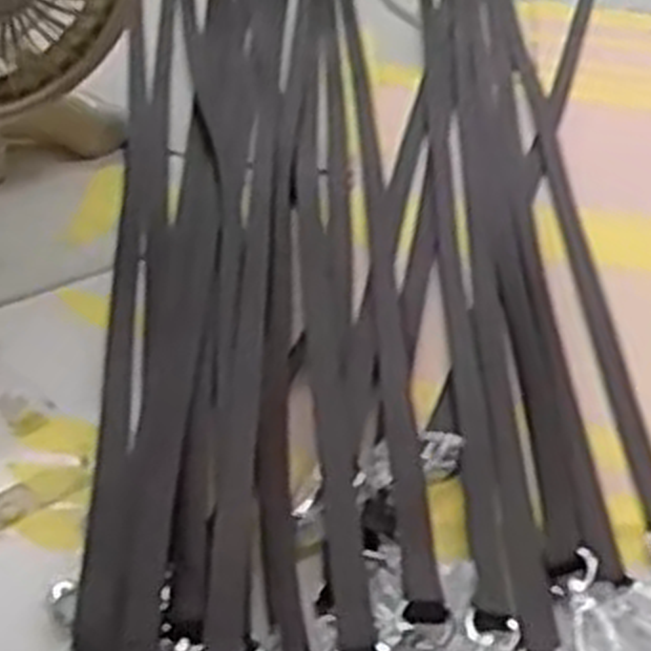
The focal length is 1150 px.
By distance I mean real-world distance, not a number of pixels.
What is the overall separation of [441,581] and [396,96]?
543mm

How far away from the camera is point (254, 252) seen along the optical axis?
27.72 inches

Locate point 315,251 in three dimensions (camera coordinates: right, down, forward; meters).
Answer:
(-0.006, -0.046, 0.704)

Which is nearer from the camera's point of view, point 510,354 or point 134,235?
point 510,354

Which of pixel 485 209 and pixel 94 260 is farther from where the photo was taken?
pixel 485 209

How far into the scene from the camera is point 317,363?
61.5 centimetres

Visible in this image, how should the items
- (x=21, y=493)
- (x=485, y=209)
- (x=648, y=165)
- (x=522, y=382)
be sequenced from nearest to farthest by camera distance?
(x=21, y=493), (x=522, y=382), (x=485, y=209), (x=648, y=165)

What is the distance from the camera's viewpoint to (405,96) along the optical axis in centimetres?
94.1

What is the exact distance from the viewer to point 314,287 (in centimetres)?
67.2

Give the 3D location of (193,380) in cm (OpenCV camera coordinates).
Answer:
(-6.7, 2.8, 58.9)

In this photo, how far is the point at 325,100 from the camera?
36.62 inches

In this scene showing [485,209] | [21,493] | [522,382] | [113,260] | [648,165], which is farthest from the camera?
[648,165]

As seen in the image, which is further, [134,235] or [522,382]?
[134,235]

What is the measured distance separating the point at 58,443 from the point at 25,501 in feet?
0.138

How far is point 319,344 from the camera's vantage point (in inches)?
24.76

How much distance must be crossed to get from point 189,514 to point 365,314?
0.646 feet

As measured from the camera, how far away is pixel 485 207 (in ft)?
2.536

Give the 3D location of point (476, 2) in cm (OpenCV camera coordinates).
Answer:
(15.2, -32.4, 115.3)

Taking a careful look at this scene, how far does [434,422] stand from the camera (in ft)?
1.914

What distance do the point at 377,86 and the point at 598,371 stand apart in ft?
1.325

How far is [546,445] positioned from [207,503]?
0.576ft

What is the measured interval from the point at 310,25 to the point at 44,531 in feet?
2.283

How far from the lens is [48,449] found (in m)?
0.549
